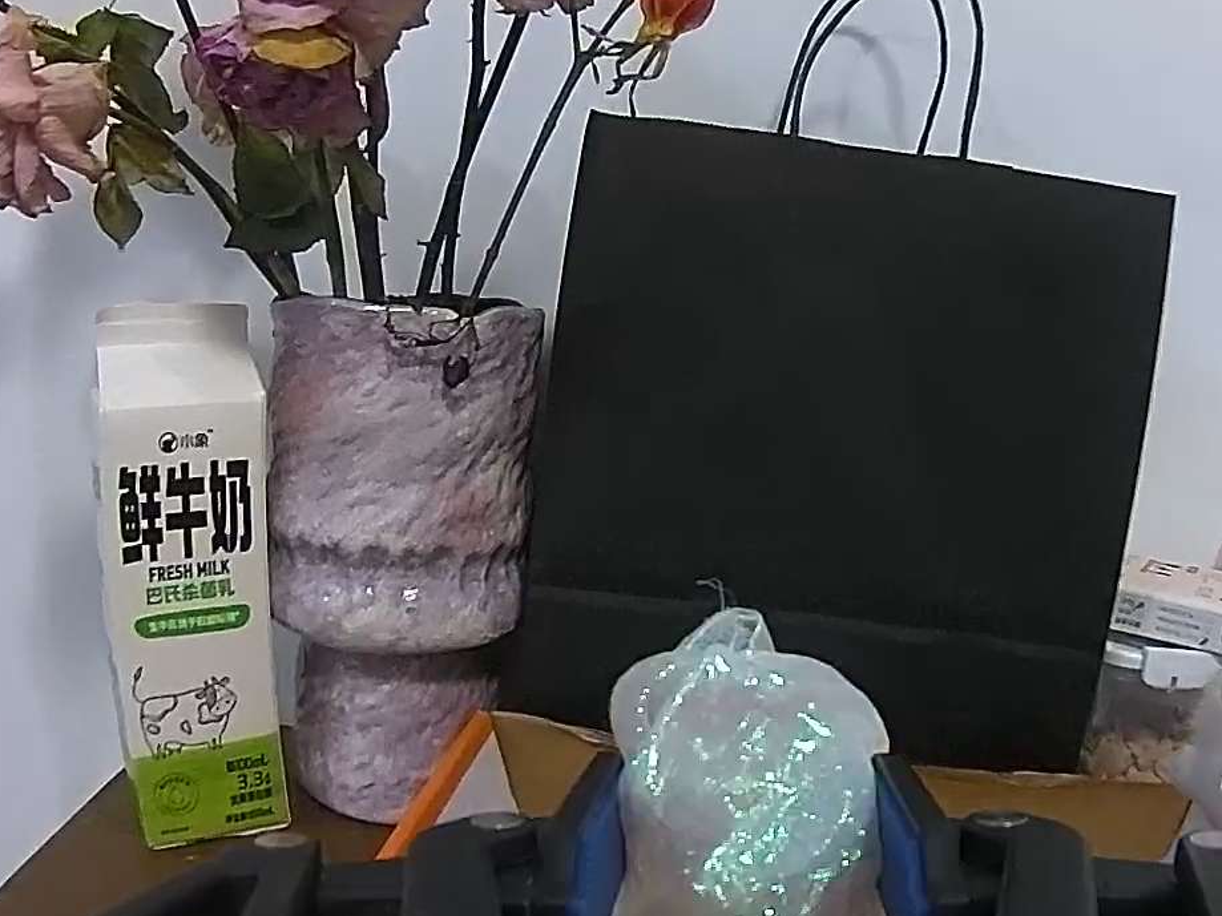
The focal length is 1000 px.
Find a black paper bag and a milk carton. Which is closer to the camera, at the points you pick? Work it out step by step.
Black paper bag: at (851, 444), depth ≈ 40.7 cm
Milk carton: at (188, 577), depth ≈ 36.1 cm
Compare the depths: 36.1 < 40.7
Answer: milk carton
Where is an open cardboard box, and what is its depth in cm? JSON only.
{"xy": [543, 766], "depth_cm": 41.6}
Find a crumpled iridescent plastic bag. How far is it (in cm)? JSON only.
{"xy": [743, 832], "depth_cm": 12.8}
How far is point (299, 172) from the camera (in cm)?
36.6
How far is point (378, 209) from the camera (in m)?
0.345
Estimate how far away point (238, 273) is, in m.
0.486
